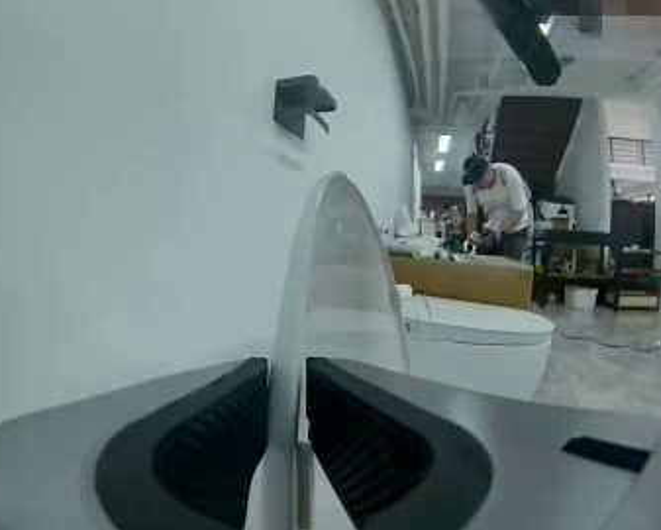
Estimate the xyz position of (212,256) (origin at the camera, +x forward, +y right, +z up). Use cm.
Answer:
(46.8, -19.4, 1.1)

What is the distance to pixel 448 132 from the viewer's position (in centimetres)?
474.7

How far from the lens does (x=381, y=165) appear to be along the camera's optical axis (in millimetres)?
1898

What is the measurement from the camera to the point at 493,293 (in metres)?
1.279

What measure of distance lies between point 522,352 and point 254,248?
0.914 m

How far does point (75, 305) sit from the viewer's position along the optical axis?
0.835 feet

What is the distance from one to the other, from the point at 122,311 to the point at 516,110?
16.420 feet

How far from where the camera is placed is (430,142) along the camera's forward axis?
499.6 cm

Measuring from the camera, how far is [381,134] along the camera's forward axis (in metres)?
1.819

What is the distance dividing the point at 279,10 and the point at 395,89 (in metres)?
2.223

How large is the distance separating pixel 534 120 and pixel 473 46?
1.837 metres

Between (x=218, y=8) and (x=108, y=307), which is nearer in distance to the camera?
(x=108, y=307)

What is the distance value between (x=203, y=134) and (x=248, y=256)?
0.251 m

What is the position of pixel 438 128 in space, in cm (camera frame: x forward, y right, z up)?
(456.7, 186.3, 221.6)

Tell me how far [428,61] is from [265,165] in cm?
288.2

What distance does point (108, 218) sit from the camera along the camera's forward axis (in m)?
0.280

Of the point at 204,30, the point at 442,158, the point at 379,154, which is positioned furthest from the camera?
the point at 442,158

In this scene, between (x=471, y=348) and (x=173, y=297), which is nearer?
(x=173, y=297)

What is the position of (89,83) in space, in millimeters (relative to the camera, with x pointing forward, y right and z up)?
(217, -257, 189)

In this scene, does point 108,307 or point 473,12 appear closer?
point 108,307

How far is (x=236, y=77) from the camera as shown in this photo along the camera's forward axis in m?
0.453

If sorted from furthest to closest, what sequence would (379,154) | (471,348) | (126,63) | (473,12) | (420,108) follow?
(420,108) > (473,12) > (379,154) > (471,348) > (126,63)

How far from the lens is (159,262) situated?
0.363m
